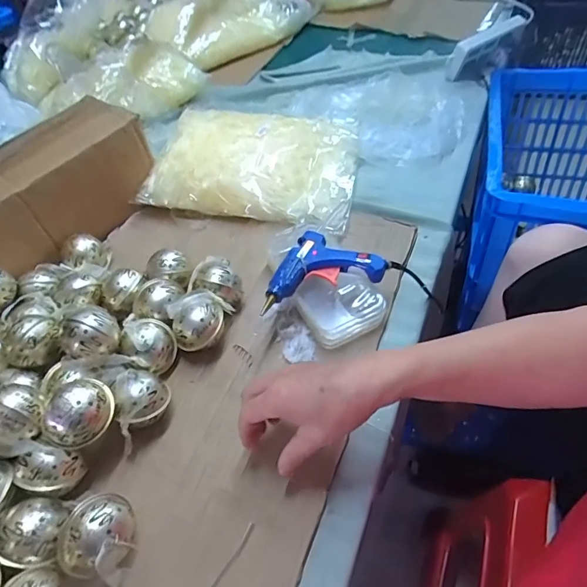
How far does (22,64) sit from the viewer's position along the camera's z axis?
85.8 centimetres

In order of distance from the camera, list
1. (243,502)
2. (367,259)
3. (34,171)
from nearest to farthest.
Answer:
1. (243,502)
2. (367,259)
3. (34,171)

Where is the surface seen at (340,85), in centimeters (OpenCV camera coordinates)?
(9.1, -40.1, 84.9)

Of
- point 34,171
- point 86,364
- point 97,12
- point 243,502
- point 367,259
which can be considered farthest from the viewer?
point 97,12

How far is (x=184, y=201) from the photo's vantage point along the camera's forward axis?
0.623m

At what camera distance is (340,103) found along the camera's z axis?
0.805 metres

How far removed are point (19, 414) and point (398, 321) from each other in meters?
0.383

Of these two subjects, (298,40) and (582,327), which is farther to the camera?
(298,40)

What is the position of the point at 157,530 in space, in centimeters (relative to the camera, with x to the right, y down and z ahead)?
(-11.7, 20.3, 37.8)

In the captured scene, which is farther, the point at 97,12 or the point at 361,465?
the point at 97,12

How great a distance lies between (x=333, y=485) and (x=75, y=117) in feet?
1.894

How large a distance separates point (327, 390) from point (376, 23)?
1.166 meters

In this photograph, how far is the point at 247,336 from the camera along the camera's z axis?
505 millimetres

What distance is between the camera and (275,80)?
0.891m

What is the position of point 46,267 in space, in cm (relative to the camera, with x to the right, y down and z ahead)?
(-30.8, -3.3, 54.8)

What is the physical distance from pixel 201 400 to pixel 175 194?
12.19 inches

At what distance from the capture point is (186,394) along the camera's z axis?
1.507ft

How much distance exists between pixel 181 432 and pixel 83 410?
0.313 ft

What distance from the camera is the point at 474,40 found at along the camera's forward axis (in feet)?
2.722

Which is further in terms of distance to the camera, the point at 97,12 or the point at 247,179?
the point at 97,12

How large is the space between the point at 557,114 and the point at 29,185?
96.2 cm

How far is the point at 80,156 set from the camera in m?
0.560

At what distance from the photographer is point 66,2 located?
0.923 metres
